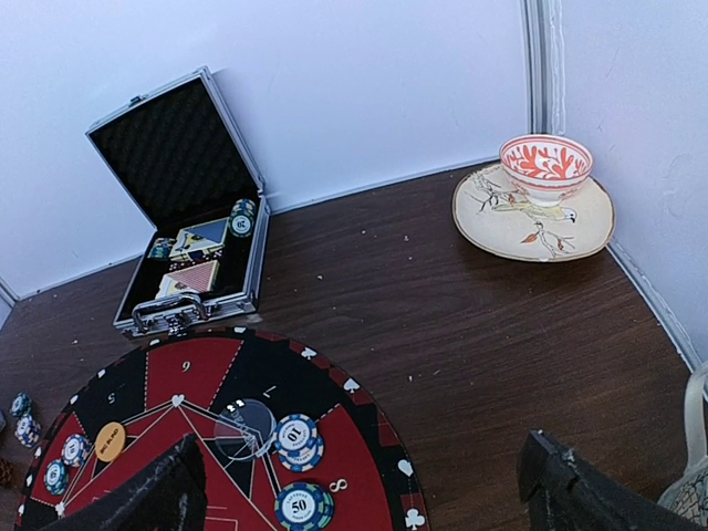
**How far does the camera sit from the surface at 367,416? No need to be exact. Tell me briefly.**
Looking through the camera, the surface at 367,416 is about 30 centimetres away.

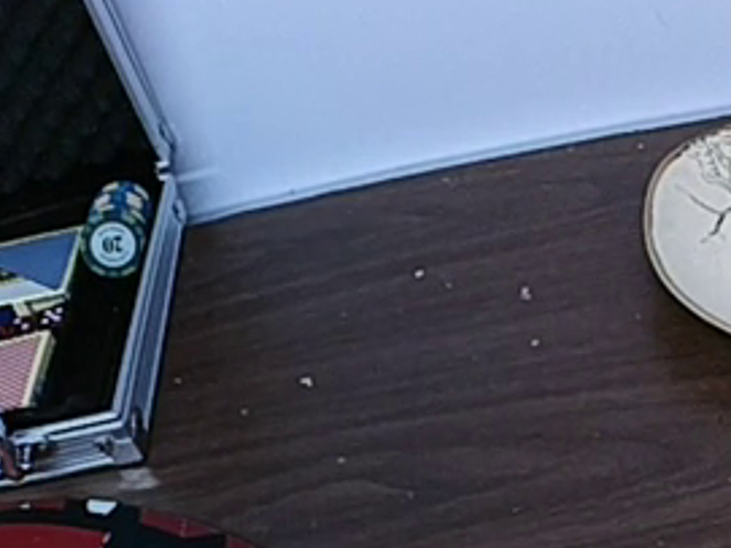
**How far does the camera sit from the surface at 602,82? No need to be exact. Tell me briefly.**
Looking through the camera, the surface at 602,82 is about 55 centimetres away.

